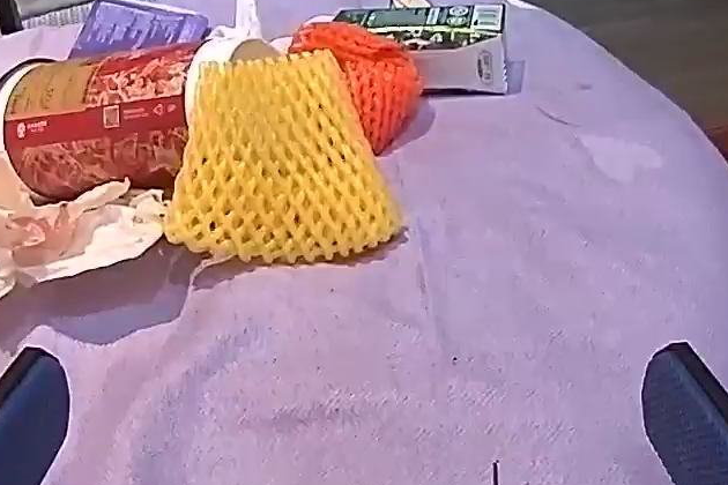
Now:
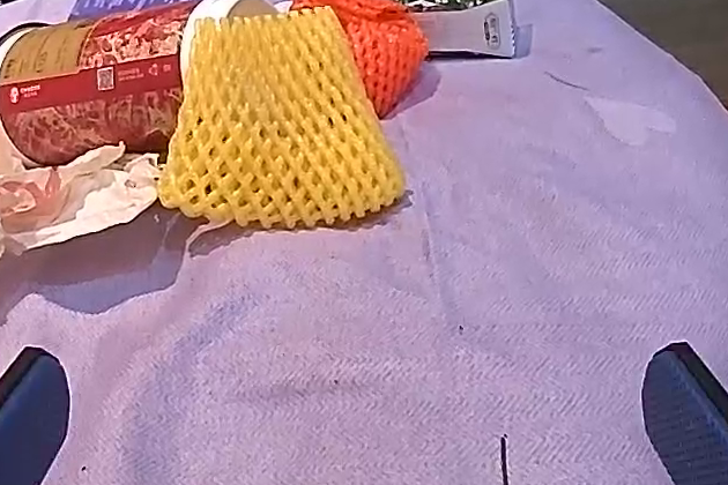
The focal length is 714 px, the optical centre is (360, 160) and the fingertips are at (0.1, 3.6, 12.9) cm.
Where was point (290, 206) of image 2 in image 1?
[291, 242]
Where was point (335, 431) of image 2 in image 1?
[335, 457]
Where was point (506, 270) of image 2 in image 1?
[498, 303]
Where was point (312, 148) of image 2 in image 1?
[312, 187]
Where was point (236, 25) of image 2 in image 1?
[239, 68]
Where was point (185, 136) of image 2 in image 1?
[190, 175]
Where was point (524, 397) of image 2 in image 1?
[514, 424]
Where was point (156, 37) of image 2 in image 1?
[161, 77]
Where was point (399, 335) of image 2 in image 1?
[395, 365]
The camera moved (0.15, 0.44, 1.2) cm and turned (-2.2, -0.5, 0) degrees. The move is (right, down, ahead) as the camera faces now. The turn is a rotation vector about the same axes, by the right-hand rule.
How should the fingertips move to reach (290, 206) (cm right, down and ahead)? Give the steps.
In image 1: (291, 242)
Lens distortion: small
Without the rotation = (291, 242) rotated by (2.2, 0.5, 0) degrees = (298, 214)
Shift in x = 298 - 290 = 8 px, too small to triangulate
Depth ≈ 29.2 cm
Right of the camera = (x - centre x) · depth / focal length = (290 - 360) · 29.2 / 714 = -2.9 cm
Down from the camera = (y - centre y) · depth / focal length = (206 - 160) · 29.2 / 714 = 1.9 cm
From the fingertips = (right, down, depth) - fingertips = (-2.9, 1.9, 29.2) - (0.1, 3.6, 12.9) = (-3.0, -1.7, 16.3) cm
Would the fingertips close on that exact spot? no
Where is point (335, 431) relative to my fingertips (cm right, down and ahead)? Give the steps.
In image 1: (335, 457)
Lens distortion: too large to triangulate
Depth ≈ 20.6 cm
Right of the camera ≈ -0.8 cm
Down from the camera ≈ 8.3 cm
From the fingertips = (right, down, depth) - fingertips = (-0.8, 8.3, 20.6) - (0.1, 3.6, 12.9) = (-0.9, 4.7, 7.7) cm
Would the fingertips close on that exact spot? no
